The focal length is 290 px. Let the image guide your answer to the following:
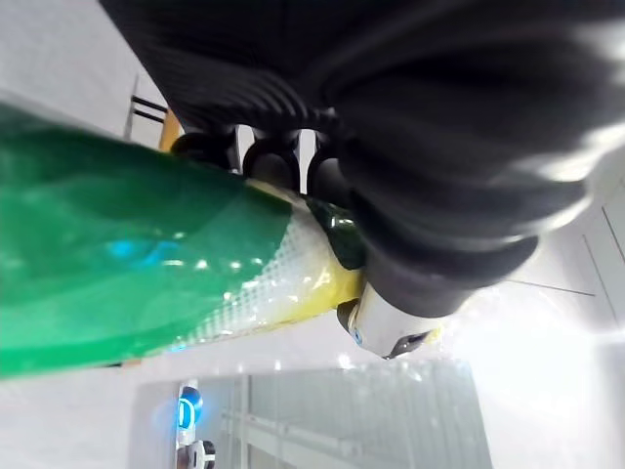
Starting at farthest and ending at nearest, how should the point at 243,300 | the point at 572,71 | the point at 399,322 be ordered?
the point at 399,322, the point at 243,300, the point at 572,71

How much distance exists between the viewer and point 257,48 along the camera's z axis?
0.190 feet

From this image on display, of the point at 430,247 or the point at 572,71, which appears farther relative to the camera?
the point at 430,247

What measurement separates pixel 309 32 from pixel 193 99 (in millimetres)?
43

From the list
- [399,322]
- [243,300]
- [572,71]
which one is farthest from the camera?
[399,322]

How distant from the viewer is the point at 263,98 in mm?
74

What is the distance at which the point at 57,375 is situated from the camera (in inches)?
10.80

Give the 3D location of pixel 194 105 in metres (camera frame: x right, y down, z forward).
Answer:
(-0.035, -0.039, 0.080)

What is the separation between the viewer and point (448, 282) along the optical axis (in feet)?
0.232

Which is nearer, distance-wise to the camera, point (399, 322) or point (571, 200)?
point (571, 200)

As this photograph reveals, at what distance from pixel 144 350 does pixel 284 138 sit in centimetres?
7.6

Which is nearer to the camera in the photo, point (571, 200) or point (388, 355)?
point (571, 200)

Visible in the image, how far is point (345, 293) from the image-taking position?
0.088 m

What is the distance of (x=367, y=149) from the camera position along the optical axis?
6.1 cm

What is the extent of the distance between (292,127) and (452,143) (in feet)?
0.178

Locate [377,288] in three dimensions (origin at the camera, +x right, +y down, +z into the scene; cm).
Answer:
(1.6, 1.2, 8.4)

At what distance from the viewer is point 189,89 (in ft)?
0.246

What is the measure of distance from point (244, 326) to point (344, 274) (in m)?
0.031

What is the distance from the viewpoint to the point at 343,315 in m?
0.108

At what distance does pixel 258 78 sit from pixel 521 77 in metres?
0.052

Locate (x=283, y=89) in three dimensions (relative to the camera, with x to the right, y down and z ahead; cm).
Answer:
(-0.9, -3.7, 6.9)

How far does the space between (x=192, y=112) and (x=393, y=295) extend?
0.254 ft

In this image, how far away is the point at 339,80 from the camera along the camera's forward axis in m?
0.056
